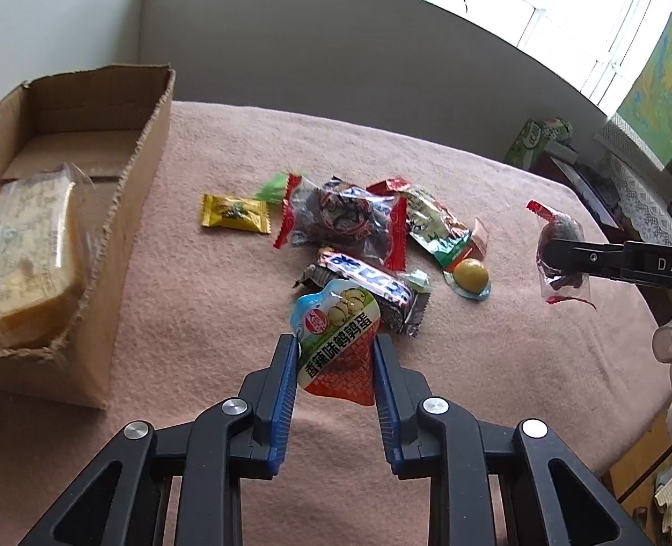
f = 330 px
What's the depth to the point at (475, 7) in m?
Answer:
1.10 m.
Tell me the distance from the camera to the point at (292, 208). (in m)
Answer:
0.21 m.
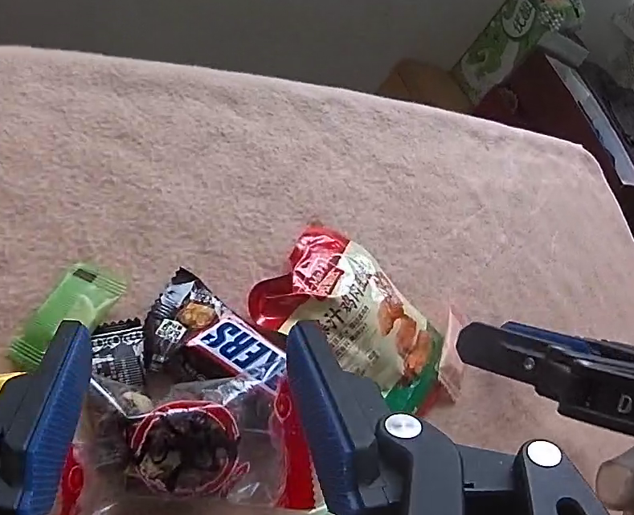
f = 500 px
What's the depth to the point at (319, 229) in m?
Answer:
0.24 m.
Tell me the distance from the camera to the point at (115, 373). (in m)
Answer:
0.15 m.
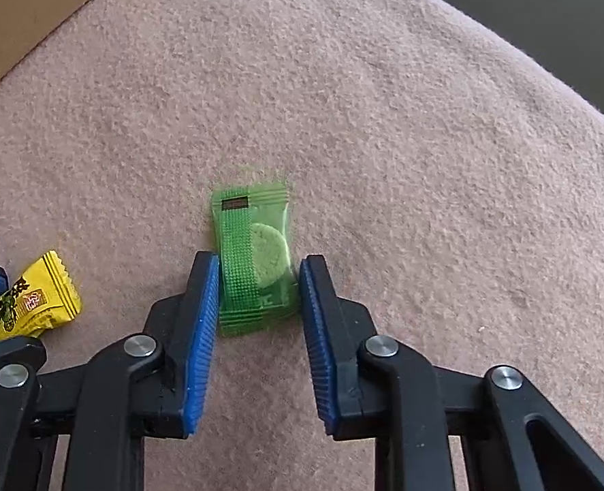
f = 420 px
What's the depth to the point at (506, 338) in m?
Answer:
0.13 m.
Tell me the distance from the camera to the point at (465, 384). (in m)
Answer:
0.08 m.
